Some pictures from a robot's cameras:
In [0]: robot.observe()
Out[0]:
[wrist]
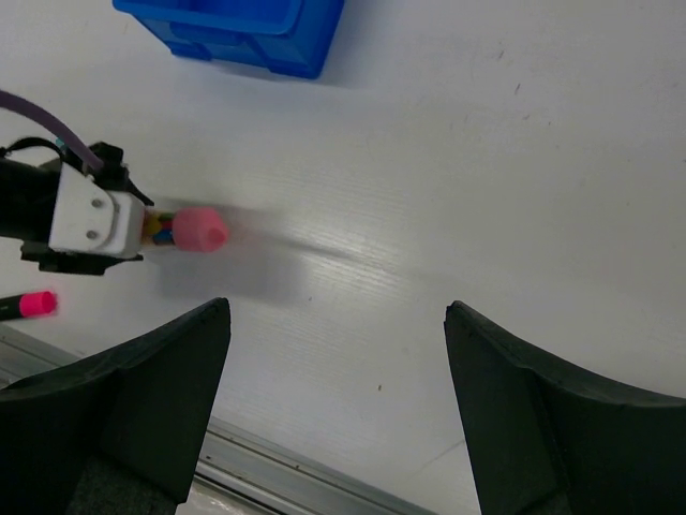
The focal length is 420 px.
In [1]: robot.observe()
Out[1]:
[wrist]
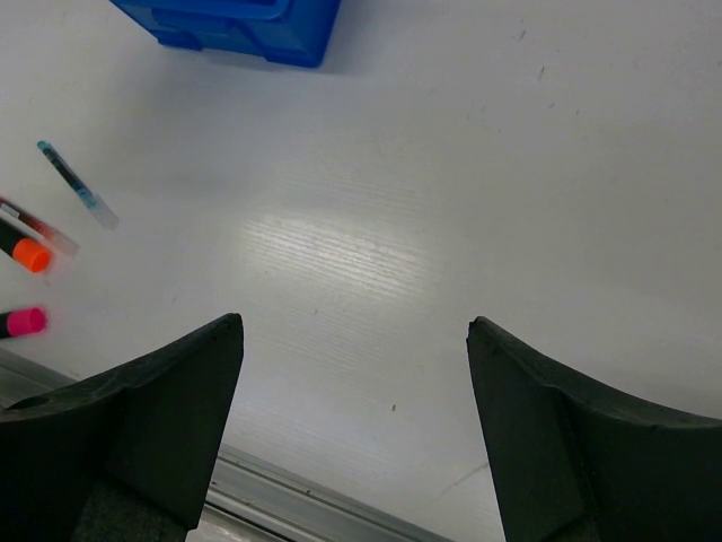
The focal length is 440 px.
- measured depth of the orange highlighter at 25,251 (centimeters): 45.9
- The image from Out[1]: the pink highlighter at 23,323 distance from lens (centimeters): 45.0
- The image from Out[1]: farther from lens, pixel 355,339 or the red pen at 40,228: red pen at 40,228
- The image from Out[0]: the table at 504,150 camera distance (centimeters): 36.8
